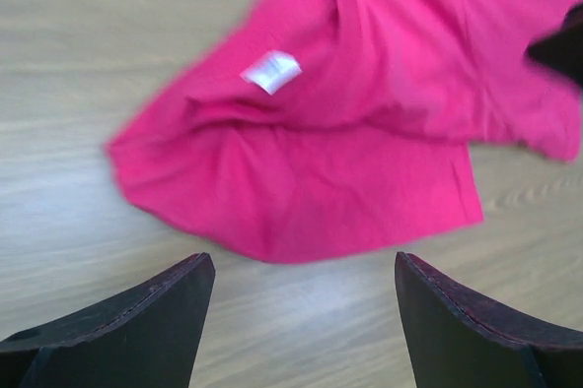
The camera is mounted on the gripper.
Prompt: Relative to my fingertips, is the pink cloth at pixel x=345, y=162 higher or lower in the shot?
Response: In the shot, the pink cloth at pixel x=345, y=162 appears higher than the fingertips.

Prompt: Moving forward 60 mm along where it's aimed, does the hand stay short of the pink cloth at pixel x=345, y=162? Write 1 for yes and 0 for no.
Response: 1

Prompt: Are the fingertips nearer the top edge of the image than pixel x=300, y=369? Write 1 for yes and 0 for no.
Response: 1.

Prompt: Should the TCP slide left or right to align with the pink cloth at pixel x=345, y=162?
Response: Hmm, right.

